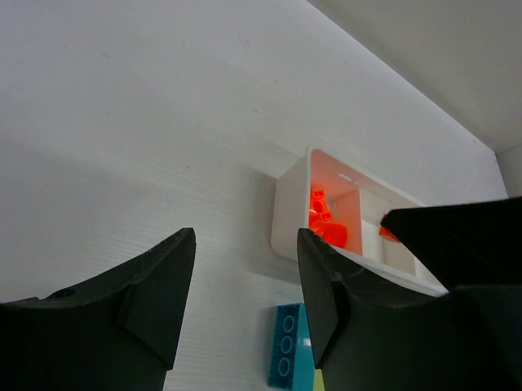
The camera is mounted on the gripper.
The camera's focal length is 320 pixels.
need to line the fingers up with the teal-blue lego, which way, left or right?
Right
